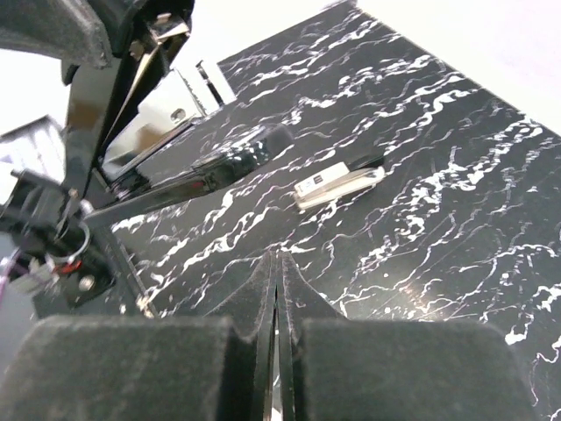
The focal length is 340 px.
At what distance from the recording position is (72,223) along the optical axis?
48.2 cm

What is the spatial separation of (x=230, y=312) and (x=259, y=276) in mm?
30

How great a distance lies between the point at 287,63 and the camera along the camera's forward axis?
0.721 metres

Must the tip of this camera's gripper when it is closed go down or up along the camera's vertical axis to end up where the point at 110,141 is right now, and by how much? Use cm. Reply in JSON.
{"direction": "up", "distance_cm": 5.0}

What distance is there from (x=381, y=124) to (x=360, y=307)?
13.23 inches

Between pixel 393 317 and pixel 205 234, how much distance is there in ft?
0.963

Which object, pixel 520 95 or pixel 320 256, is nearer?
pixel 320 256

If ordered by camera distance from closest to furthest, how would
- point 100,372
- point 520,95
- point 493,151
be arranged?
point 100,372, point 493,151, point 520,95

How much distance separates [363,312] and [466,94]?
0.474m

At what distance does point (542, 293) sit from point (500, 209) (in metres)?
0.132

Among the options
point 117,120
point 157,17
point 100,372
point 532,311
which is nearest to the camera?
point 100,372

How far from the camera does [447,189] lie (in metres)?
0.543

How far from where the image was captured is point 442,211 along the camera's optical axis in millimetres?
525

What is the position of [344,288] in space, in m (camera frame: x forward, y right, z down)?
(0.474, 0.088, 0.103)

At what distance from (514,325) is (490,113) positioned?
382 millimetres

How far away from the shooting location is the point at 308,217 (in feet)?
1.749

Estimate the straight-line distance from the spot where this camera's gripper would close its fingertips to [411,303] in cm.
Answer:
36.9

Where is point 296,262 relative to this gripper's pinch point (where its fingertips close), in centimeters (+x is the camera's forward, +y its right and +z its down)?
(34.8, 2.4, 5.0)

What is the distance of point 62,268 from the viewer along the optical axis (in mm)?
502

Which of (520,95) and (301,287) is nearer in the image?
(301,287)

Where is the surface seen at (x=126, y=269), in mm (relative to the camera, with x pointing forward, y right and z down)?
(508, -229, 83)

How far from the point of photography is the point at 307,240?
20.22 inches

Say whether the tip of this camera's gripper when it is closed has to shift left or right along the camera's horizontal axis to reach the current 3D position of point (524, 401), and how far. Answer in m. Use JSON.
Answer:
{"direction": "right", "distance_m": 0.022}

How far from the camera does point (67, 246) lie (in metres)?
0.481

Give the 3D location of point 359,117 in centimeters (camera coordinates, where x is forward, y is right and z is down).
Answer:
(63.2, 14.5, -17.7)

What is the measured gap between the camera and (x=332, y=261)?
1.624 ft
